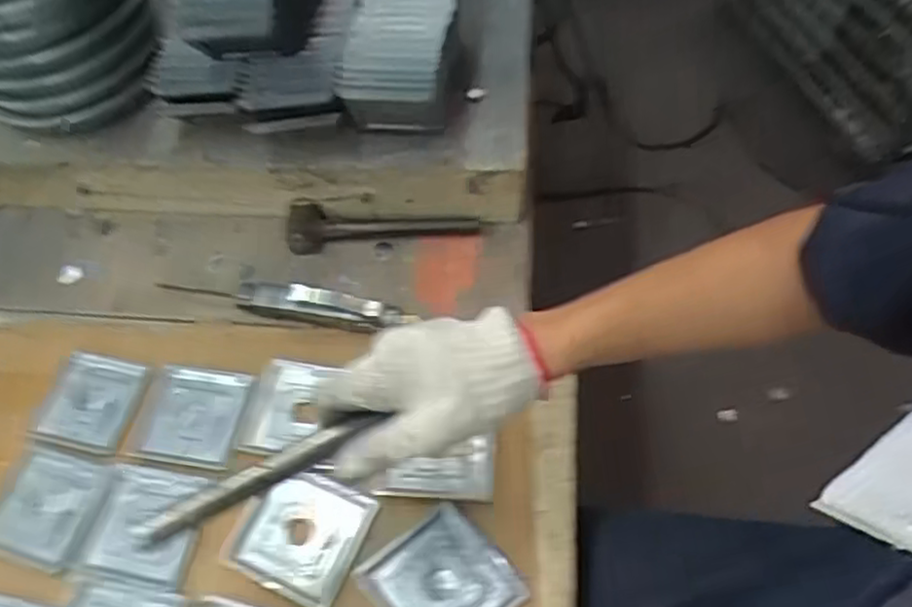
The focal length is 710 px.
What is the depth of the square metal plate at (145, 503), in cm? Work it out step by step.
Opposite edges: (160, 468), (129, 579)
Real span across the line of sight ≈ 9.3 cm
Span in the image = √((160 - 129)² + (579 - 468)²) = 115 px
Depth = focal length · real span / span in the image = 710 · 9.3 / 115 = 57.4 cm
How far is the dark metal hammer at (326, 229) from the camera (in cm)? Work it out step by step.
Opposite edges: (285, 227), (482, 227)
Real span across the line of sight ≈ 19.8 cm
Span in the image = 482 - 285 = 197 px
Depth = focal length · real span / span in the image = 710 · 19.8 / 197 = 71.4 cm
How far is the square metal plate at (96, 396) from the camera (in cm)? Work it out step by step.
Opposite edges: (103, 355), (75, 449)
Real span across the line of sight ≈ 8.9 cm
Span in the image = √((103 - 75)² + (449 - 355)²) = 98 px
Depth = focal length · real span / span in the image = 710 · 8.9 / 98 = 64.5 cm
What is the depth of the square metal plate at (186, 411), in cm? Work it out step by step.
Opposite edges: (207, 369), (175, 464)
Real span across the line of sight ≈ 8.9 cm
Span in the image = √((207 - 175)² + (464 - 369)²) = 100 px
Depth = focal length · real span / span in the image = 710 · 8.9 / 100 = 63.2 cm
